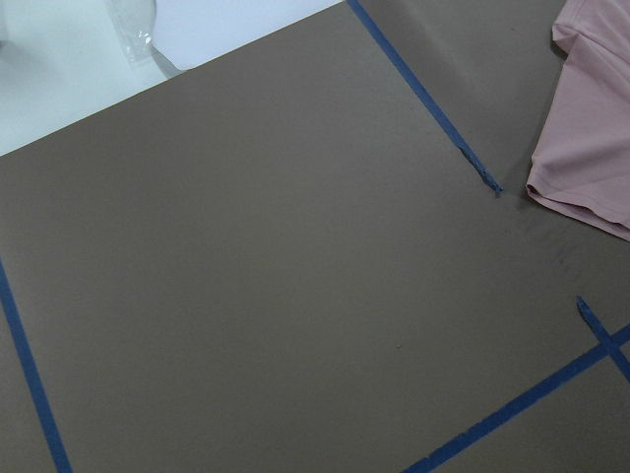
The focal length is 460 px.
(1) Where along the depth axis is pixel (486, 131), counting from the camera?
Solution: 16.5 inches
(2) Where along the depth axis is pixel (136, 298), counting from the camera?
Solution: 14.7 inches
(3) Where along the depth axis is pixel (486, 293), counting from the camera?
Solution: 14.6 inches
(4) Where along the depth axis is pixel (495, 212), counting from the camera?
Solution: 15.5 inches
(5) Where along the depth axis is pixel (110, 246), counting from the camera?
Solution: 15.3 inches
